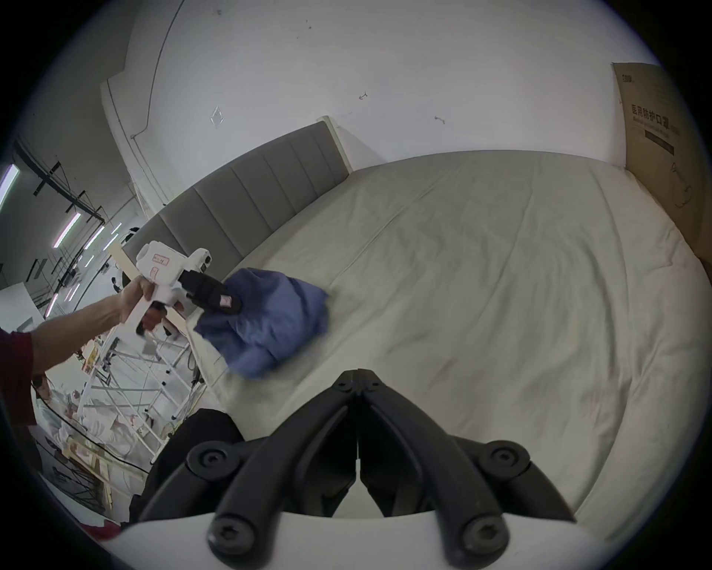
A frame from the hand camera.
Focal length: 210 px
Q1. Depth of the spot at (228, 373) minus depth of the spot at (493, 360) in mm? Just the number.
A1. 141

Q2. Tell me: the spot at (355, 356) or the spot at (414, 175), which is nearer the camera?
A2. spot at (355, 356)

Q3. What's the depth of the spot at (219, 286) in this frame in mm? Just the number.
A3. 329

Q4. How far is the spot at (327, 383) located from the spot at (414, 175) in mm? Just the number.
A4. 722

Q5. Estimate how far the spot at (493, 360) lies from the spot at (537, 234) in the physical scene. [mm] Just the number.
A5. 252

Q6. What's the camera's distance to the spot at (537, 234) in mm? Just the number.
A6. 267

